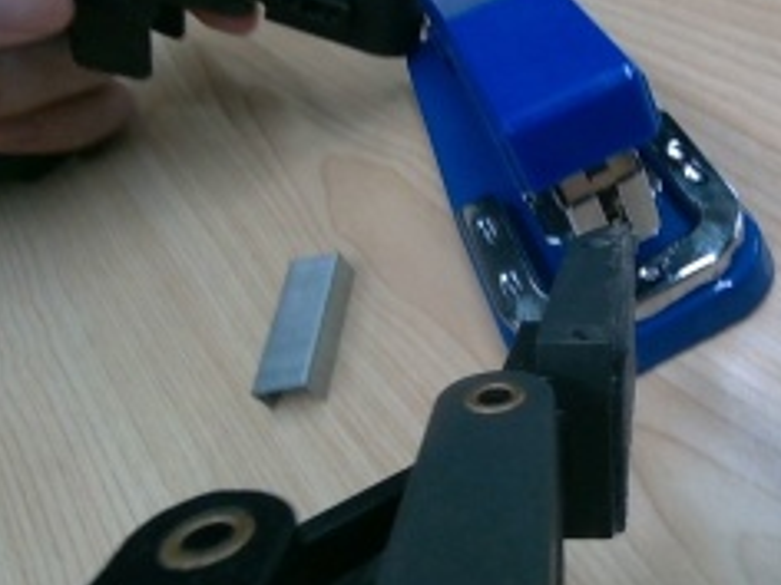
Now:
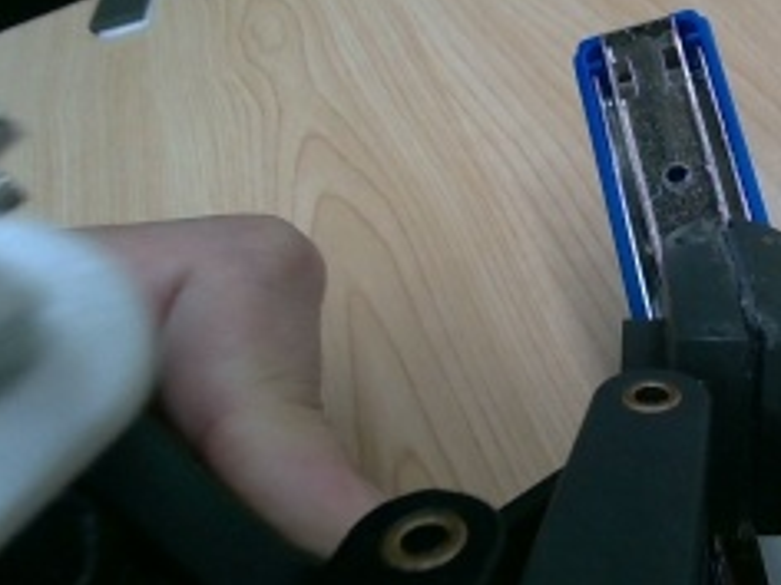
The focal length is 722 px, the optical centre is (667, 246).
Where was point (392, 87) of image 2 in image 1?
out of view
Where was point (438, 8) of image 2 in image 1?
out of view
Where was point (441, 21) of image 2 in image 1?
out of view
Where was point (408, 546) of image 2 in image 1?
on the gripper
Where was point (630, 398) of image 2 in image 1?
on the gripper
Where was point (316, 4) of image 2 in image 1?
out of view
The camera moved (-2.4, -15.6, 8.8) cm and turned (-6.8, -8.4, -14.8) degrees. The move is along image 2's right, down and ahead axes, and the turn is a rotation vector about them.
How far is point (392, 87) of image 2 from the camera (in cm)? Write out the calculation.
Same point in image 1: out of view, so can't triangulate
Depth by eye ≈ 23.2 cm
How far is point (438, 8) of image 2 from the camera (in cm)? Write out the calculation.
Same point in image 1: out of view, so can't triangulate
Depth by eye ≈ 25.4 cm
